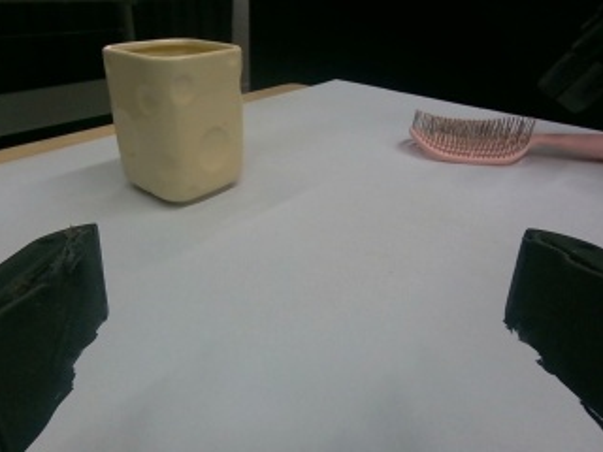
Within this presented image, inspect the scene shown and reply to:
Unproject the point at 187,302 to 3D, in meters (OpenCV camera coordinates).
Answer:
(-0.063, 0.042, 0.221)

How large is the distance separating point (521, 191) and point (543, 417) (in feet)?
0.810

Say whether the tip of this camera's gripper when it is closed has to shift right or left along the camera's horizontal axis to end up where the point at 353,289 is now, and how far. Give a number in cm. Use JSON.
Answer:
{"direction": "right", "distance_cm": 2.9}

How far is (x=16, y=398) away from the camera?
58 millimetres

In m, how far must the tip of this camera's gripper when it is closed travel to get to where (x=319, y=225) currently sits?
0.191

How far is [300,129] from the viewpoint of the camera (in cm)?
49.7

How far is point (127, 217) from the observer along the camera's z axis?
11.51 inches

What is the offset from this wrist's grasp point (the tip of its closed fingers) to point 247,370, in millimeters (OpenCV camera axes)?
(-26, 60, 73)

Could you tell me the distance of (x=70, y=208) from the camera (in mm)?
299

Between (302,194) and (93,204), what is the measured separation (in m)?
0.168

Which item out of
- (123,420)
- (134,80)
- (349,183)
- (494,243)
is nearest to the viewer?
(123,420)

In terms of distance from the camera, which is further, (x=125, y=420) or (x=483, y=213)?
(x=483, y=213)

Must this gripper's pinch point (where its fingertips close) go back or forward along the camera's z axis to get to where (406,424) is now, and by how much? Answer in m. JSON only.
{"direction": "forward", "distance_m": 0.058}

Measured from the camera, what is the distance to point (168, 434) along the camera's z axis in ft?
0.513

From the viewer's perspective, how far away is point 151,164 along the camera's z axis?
0.974ft

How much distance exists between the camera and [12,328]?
57 millimetres

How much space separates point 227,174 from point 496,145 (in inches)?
11.10

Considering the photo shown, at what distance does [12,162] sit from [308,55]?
113.0 centimetres

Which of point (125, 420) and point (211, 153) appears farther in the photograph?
point (211, 153)

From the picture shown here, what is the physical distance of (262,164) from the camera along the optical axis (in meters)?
0.395

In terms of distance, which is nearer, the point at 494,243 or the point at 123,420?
the point at 123,420

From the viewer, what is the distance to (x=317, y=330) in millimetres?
211

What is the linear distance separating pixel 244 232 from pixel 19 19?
1575 millimetres

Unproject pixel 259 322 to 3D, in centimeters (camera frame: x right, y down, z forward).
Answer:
(-2.3, 5.1, 21.3)

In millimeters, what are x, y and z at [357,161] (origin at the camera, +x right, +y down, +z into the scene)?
(55, -65, 416)

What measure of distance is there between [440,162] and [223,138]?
0.231m

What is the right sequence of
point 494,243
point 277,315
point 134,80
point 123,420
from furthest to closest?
1. point 494,243
2. point 134,80
3. point 277,315
4. point 123,420
